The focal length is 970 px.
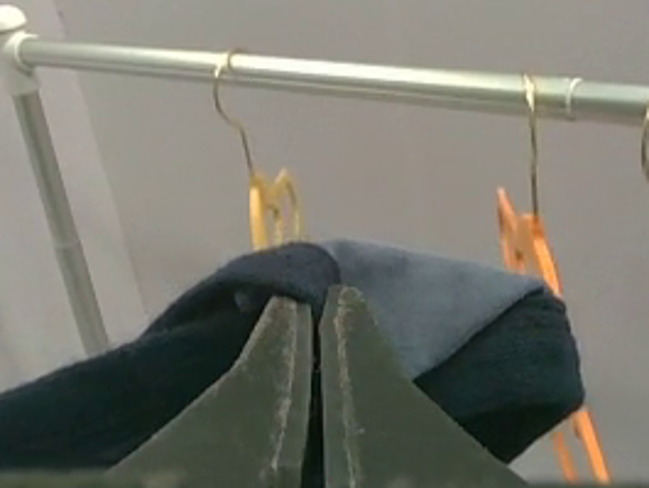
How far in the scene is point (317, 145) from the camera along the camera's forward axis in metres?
0.85

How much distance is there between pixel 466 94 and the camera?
45.7cm

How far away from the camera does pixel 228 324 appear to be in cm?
15.7

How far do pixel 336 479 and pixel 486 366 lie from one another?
89 millimetres

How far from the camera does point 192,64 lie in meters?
0.57

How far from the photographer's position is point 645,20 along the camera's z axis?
63.1cm

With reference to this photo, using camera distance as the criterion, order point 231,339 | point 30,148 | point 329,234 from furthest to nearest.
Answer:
point 329,234
point 30,148
point 231,339

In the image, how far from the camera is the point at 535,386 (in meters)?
0.17

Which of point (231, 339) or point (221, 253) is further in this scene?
point (221, 253)

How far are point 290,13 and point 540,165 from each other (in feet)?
0.80

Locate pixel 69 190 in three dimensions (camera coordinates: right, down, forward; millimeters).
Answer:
(-265, -57, 1003)

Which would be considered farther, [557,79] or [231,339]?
[557,79]

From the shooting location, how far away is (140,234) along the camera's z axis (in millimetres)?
1062

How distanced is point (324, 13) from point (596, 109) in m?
0.40

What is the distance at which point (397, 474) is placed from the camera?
80mm

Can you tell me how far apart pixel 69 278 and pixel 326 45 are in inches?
11.27

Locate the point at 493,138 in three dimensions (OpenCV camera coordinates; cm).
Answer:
(13.1, -8.2, 74.4)

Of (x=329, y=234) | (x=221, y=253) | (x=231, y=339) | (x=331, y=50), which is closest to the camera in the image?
(x=231, y=339)

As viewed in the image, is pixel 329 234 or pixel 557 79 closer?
pixel 557 79

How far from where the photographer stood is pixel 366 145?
82.0 cm

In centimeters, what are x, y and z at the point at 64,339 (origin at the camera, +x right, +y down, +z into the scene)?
(-27.4, 10.0, 102.6)

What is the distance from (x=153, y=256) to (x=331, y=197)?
0.28 m

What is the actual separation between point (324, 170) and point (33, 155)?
0.26 metres
